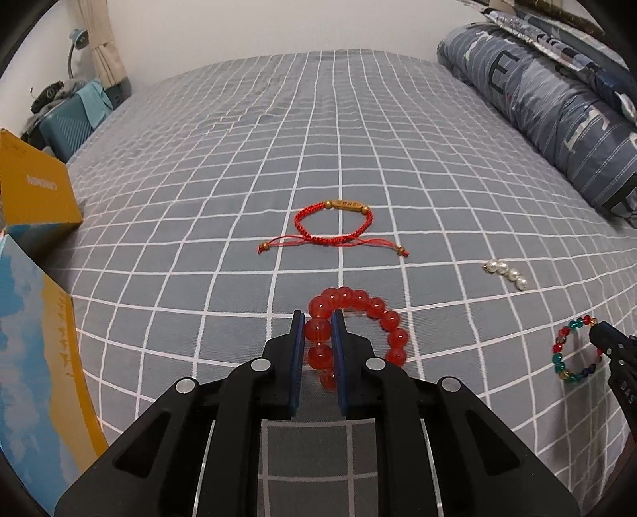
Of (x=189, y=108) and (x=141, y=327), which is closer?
(x=141, y=327)

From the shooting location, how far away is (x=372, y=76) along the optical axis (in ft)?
1.832

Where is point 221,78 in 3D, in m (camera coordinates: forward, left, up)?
(0.607, 0.318, 0.612)

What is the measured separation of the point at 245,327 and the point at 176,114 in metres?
0.657

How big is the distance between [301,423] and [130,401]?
12.8 cm

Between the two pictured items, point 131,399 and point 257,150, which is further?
point 257,150

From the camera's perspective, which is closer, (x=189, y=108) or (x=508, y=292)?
(x=508, y=292)

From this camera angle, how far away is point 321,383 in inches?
5.28

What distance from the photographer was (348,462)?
0.341 feet

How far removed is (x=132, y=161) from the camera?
0.359 meters

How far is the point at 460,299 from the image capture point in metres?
0.163

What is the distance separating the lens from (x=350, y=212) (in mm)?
224

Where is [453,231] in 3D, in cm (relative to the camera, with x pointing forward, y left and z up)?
(20.6, -13.0, 2.8)

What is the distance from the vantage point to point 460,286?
17.0 centimetres

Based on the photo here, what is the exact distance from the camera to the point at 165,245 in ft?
0.680

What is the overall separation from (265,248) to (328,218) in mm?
64

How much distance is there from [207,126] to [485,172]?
512 mm

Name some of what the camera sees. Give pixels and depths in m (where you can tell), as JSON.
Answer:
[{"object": "red bead bracelet", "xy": [360, 314]}, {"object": "checked bedspread", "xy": [358, 139], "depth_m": 0.333}]
